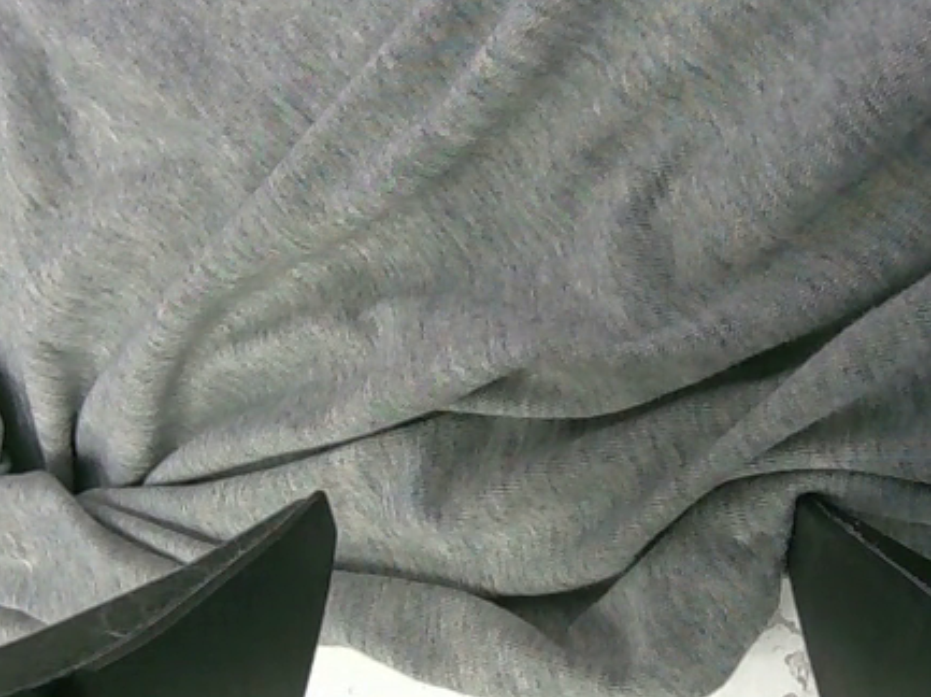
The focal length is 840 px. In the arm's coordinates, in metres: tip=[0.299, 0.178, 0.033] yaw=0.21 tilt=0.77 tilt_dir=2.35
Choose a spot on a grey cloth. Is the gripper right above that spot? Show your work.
Grey cloth: at (575, 317)
Where the gripper would land: (582, 504)
Gap right in the picture ≈ -0.001 m
Gap up in the picture ≈ 0.035 m
Picture right, in the arm's axes = (cos(yaw), sin(yaw)) = (cos(0.21), sin(0.21)) = (0.978, 0.208)
Picture up, in the arm's axes = (-sin(yaw), cos(yaw)) = (-0.208, 0.978)
Move = gap right × picture right + gap up × picture up = -0.001 × (0.978, 0.208) + 0.035 × (-0.208, 0.978) = (-0.008, 0.034) m
Goal = tip + move = (0.299, 0.178) + (-0.008, 0.034) = (0.291, 0.212) m
Distance to move = √((-0.008)² + 0.034²) = 0.035 m
Lined up (within 0.02 m)? 0.035 ≥ 0.02, so no
